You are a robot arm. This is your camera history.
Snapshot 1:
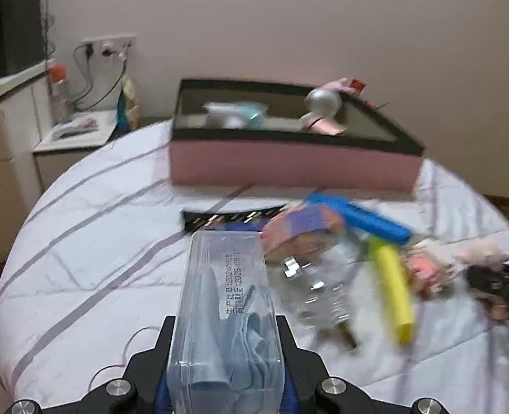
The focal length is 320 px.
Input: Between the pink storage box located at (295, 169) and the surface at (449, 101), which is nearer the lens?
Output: the pink storage box located at (295, 169)
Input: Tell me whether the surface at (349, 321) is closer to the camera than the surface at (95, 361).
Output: no
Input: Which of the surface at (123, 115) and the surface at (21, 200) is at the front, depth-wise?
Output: the surface at (21, 200)
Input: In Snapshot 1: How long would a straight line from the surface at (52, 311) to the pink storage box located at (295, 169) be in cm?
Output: roughly 24.7 centimetres
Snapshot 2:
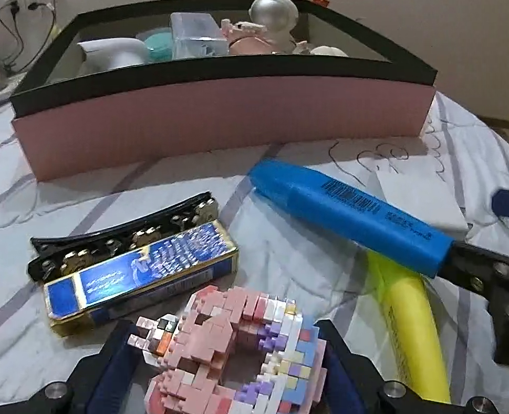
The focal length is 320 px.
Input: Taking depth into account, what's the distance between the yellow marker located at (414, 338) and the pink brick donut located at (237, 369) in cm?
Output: roughly 6.3 centimetres
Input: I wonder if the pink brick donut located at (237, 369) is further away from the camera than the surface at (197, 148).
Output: no
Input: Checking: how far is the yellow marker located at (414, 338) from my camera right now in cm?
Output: roughly 9.7 centimetres
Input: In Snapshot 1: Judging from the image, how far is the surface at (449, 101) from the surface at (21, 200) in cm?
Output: roughly 214.2 centimetres
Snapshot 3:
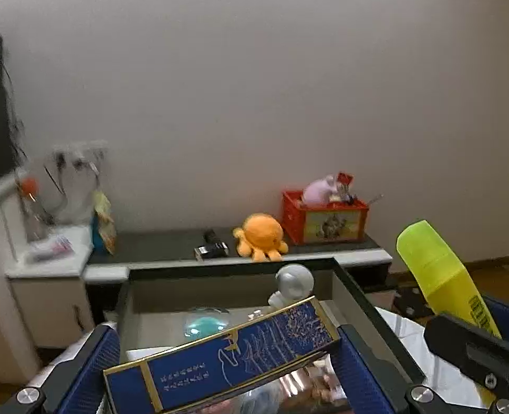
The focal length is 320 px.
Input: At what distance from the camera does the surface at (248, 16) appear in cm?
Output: roughly 113.8 centimetres
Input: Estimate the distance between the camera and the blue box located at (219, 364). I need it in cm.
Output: roughly 9.0 centimetres
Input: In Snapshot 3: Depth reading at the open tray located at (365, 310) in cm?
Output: roughly 34.1 centimetres
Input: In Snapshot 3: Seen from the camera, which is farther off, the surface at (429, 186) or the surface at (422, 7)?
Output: the surface at (429, 186)
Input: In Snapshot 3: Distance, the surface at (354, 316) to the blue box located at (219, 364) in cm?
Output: roughly 31.2 centimetres
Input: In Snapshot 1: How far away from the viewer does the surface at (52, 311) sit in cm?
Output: roughly 16.2 centimetres
